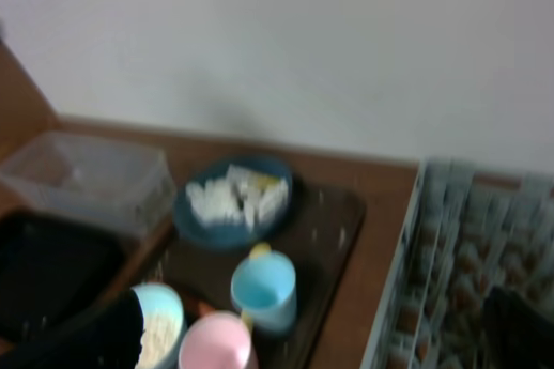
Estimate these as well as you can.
<question>Gripper needs to face the pink cup located at <217, 357>. What's the shift across and up/down?</question>
<answer>Move 4.2 inches left and 11.1 inches down to align with the pink cup located at <217, 357>.</answer>
<question>What is the separation between the fingertips and the light blue cup located at <262, 282>?</question>
<answer>roughly 14.3 inches</answer>
